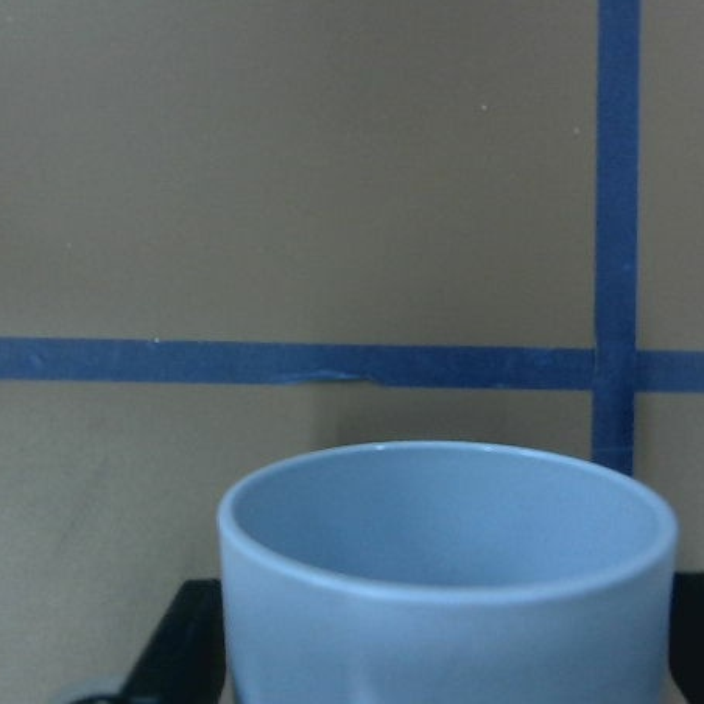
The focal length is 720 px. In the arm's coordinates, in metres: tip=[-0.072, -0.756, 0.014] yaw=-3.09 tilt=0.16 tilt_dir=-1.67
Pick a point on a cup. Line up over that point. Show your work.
Cup: pixel (401, 572)
Spot straight below the gripper: (441, 592)
Gap right in the picture ≈ -0.009 m
Gap up in the picture ≈ 0.005 m
Picture right, in the arm's axes = (cos(yaw), sin(yaw)) = (cos(-3.09), sin(-3.09)) = (-0.999, -0.052)
Picture up, in the arm's axes = (-sin(yaw), cos(yaw)) = (0.052, -0.999)
Move = gap right × picture right + gap up × picture up = -0.009 × (-0.999, -0.052) + 0.005 × (0.052, -0.999) = (0.009, -0.005) m
Target = tip + move = (-0.072, -0.756) + (0.009, -0.005) = (-0.063, -0.761) m
Length of the move = √(0.009² + (-0.005)²) = 0.010 m
Lined up before the move (within 0.02 m)? 0.010 < 0.02, so yes
